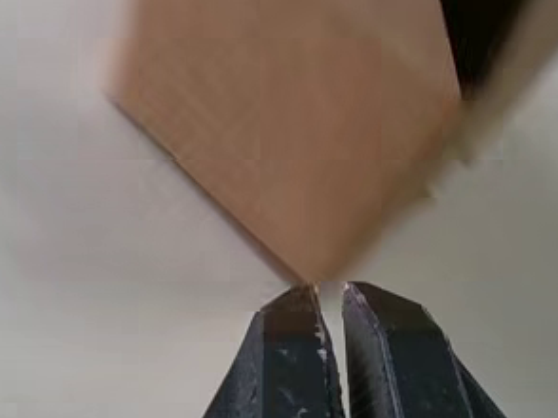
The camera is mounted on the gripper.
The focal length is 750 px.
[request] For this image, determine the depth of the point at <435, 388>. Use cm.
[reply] about 7.0 centimeters
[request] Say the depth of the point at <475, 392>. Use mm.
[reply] about 70 millimeters
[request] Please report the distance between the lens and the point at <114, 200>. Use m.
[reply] about 0.152 meters
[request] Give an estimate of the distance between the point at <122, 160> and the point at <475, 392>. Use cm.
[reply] about 10.6 centimeters
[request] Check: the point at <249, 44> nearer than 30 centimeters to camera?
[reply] yes
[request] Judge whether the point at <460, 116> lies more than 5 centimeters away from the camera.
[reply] yes
